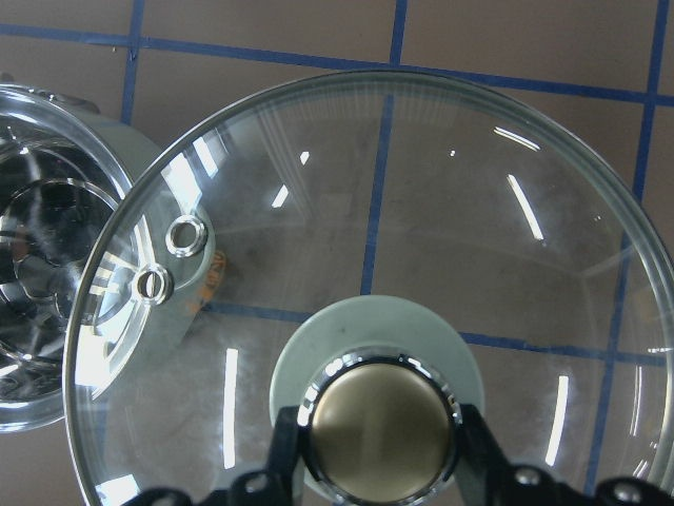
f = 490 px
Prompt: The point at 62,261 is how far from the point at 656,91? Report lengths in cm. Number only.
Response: 54.7

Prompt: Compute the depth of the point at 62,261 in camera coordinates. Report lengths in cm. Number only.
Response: 41.7

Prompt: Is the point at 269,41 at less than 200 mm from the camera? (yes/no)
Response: No

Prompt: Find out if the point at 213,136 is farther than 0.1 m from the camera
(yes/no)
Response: Yes

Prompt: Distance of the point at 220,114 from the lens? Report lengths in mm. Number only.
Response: 201

